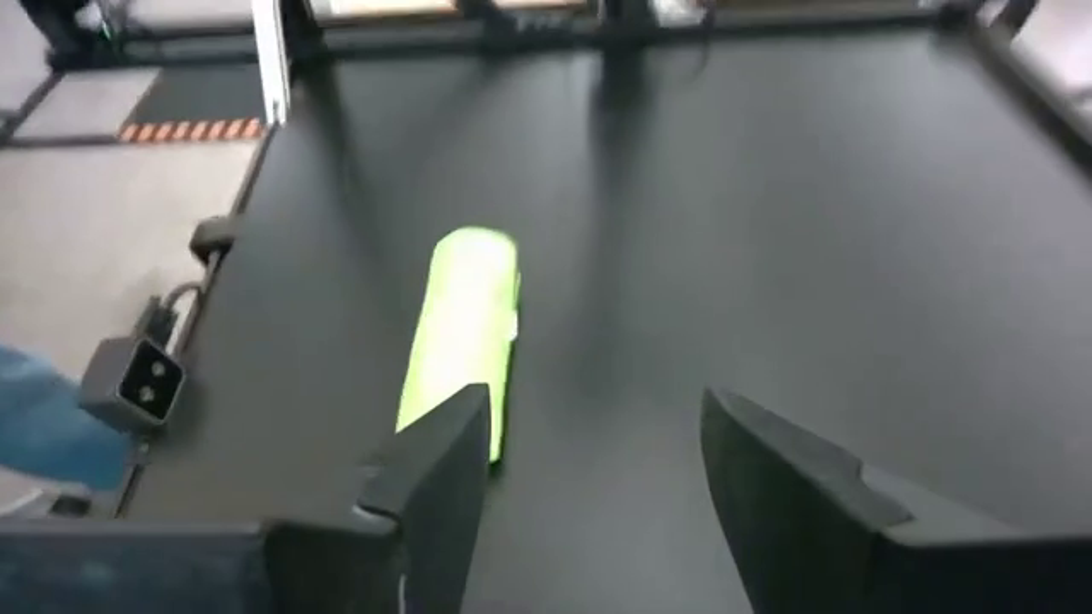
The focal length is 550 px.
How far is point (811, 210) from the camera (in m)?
0.452
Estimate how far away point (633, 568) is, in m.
0.295
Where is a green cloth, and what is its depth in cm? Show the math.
Pixel: (464, 338)
Edges: (416, 330), (508, 349)
Apparent size = sqrt((508 - 416)^2 + (349 - 330)^2) = 94 px
Actual size: about 6.1 cm
Depth = focal length * actual size / apparent size = 550 * 6.1 / 94 = 35.7 cm
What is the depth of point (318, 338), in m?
0.400
